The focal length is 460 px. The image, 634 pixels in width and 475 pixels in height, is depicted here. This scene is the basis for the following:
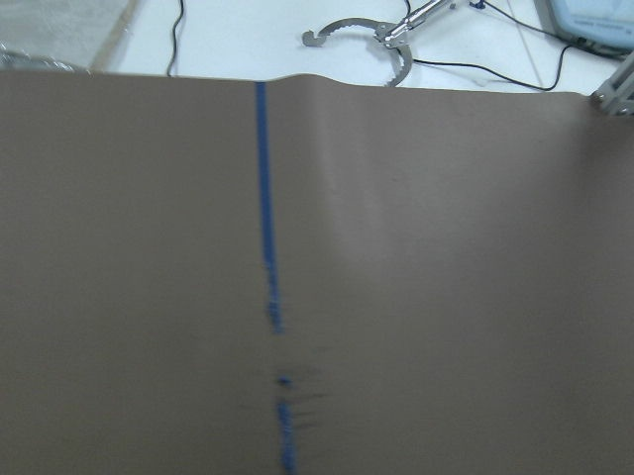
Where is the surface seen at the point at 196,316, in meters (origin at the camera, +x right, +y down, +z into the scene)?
(-0.086, 0.054, 0.329)

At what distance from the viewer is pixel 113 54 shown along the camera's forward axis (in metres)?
0.53

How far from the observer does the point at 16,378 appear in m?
0.29

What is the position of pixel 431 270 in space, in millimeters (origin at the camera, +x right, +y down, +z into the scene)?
(96, 26, 387)

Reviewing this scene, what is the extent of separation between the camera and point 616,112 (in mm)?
492

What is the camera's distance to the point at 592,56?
0.73m

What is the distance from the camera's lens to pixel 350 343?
34.3 centimetres

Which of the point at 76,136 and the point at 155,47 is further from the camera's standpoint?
the point at 155,47

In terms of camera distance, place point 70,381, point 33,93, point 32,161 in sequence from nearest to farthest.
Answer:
point 70,381 → point 32,161 → point 33,93

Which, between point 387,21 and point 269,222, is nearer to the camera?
point 269,222

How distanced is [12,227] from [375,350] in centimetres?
27.9

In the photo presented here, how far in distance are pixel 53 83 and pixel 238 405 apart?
313 mm

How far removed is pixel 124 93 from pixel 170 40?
20.7cm

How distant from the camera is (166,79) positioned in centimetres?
42.3

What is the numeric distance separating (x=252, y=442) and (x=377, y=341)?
11.5 centimetres

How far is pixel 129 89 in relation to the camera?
0.41 meters

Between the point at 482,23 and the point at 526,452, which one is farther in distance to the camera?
the point at 482,23

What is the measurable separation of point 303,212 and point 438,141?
16.8cm

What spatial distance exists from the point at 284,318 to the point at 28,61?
327mm

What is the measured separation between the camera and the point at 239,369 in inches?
12.51

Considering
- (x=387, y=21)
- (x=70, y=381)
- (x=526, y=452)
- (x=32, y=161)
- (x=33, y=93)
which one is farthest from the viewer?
(x=387, y=21)

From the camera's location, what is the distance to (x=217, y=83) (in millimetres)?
434

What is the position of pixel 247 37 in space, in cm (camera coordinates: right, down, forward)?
(-9.4, -27.2, 61.5)
